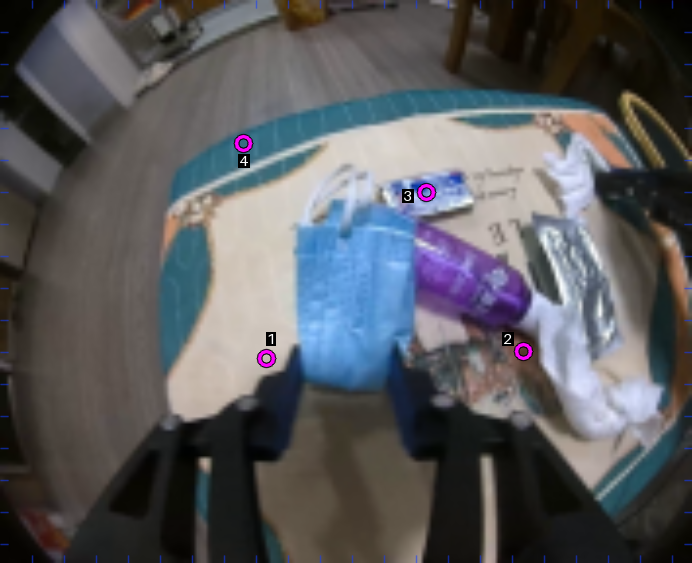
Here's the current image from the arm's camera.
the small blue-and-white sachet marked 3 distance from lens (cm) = 14.2
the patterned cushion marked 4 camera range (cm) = 18.2
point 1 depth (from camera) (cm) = 14.0
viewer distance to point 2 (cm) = 12.3
